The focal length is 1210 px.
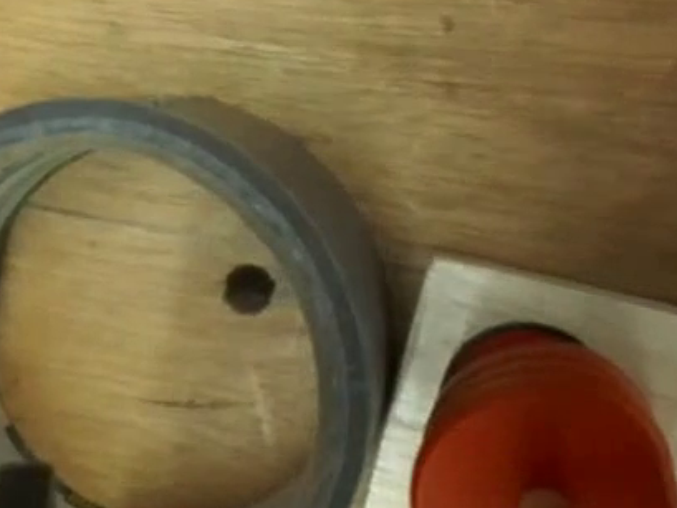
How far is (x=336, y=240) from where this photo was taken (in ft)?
0.630

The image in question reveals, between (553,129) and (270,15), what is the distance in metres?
0.054

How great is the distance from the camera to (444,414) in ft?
0.605

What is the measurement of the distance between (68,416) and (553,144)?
0.349 feet

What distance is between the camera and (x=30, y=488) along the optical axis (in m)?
0.141

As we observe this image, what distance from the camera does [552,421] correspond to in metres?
0.173

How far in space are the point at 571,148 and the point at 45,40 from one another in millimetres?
99

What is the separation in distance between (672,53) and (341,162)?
0.191 ft

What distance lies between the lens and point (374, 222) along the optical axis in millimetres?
228

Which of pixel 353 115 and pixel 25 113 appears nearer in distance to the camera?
pixel 25 113

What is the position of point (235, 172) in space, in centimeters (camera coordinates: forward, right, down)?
(18.1, -1.6, -1.2)

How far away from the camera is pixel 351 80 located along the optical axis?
0.225 m

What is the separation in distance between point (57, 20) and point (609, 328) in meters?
0.115

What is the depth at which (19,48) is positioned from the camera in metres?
0.232

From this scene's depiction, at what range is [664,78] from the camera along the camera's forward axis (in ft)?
0.719

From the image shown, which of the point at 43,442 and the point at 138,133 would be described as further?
the point at 43,442

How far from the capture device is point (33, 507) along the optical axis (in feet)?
0.448

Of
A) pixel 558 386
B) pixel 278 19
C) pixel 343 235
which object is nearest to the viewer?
pixel 558 386

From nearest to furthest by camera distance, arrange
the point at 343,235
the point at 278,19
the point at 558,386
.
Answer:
the point at 558,386 → the point at 343,235 → the point at 278,19

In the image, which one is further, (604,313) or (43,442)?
(43,442)

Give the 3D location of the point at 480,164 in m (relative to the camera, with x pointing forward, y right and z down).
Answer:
(0.224, 0.024, -0.016)

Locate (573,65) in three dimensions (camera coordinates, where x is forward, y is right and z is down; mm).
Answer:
(220, 39, -32)

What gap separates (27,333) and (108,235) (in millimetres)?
27
